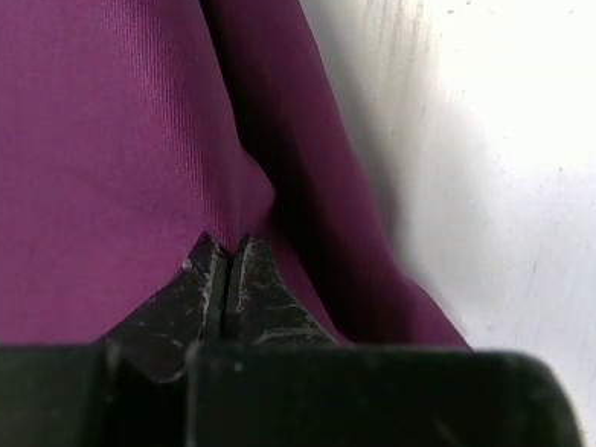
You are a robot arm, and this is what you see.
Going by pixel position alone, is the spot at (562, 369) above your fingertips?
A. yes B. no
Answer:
B. no
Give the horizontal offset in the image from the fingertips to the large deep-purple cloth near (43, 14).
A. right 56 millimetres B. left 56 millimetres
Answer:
B. left 56 millimetres
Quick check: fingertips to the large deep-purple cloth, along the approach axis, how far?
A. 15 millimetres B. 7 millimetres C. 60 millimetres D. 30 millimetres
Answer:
C. 60 millimetres
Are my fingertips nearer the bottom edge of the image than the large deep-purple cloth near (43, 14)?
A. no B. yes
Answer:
B. yes
